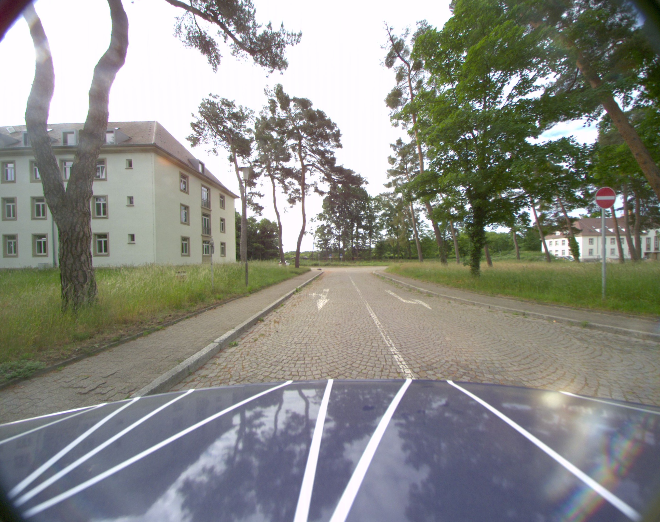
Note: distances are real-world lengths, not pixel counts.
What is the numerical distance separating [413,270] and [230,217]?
29485 millimetres

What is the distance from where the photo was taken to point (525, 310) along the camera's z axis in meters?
7.15

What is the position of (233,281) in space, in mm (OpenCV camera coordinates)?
(-4325, 799, 10285)

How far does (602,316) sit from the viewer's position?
19.5 ft

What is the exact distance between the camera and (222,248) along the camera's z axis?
3361 cm

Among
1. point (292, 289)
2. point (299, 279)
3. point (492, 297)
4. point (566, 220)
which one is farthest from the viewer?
point (566, 220)

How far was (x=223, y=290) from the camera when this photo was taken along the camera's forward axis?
29.8ft

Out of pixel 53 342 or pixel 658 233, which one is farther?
pixel 658 233

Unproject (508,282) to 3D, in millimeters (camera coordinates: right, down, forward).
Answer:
(7104, 771, 9268)

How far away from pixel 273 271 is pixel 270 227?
6586 cm

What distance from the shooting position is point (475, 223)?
1155 centimetres

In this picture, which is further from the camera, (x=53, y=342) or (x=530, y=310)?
(x=530, y=310)

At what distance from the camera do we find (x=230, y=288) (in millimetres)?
9779

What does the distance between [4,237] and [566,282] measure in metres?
41.6

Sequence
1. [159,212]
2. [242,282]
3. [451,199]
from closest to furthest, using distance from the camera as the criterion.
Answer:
[242,282]
[451,199]
[159,212]

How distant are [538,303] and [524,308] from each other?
565 mm

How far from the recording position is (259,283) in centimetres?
1209

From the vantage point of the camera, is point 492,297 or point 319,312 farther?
point 492,297

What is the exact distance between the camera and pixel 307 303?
8.82 metres

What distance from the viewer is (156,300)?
6147mm

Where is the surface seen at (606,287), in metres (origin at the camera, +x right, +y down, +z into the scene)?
(7.85, 0.68, 6.60)

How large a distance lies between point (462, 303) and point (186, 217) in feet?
93.4

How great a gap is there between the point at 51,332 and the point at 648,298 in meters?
13.0
